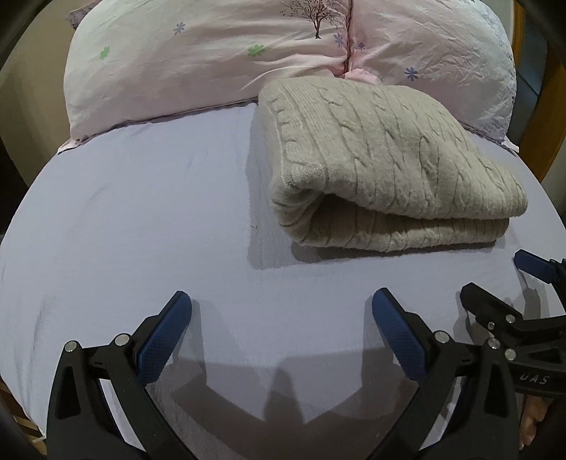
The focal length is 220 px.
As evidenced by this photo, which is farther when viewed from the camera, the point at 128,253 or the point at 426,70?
the point at 426,70

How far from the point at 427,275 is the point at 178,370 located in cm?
16.3

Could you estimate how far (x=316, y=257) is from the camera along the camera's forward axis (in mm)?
133

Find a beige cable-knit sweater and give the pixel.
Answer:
(382, 163)

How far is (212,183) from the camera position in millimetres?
174

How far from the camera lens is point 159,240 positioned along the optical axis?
0.459 feet

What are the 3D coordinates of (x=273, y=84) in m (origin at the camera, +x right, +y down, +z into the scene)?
(-0.006, -0.103, 0.128)

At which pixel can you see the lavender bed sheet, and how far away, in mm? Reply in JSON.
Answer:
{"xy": [141, 219], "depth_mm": 151}

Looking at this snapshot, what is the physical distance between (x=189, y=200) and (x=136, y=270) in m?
0.069

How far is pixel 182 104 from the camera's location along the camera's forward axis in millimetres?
250

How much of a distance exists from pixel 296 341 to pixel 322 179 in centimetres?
7.9

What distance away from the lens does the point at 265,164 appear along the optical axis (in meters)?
0.183

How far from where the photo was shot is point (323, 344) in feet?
0.330

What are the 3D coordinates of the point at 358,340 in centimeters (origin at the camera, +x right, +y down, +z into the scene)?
(4.1, 5.8, 10.1)

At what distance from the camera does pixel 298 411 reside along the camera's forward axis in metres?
0.080

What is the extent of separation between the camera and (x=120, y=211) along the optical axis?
0.157 m

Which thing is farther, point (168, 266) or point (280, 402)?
point (168, 266)

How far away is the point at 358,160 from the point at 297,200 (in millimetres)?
35

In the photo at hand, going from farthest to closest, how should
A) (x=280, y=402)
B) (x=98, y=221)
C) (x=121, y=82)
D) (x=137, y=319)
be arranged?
(x=121, y=82) → (x=98, y=221) → (x=137, y=319) → (x=280, y=402)
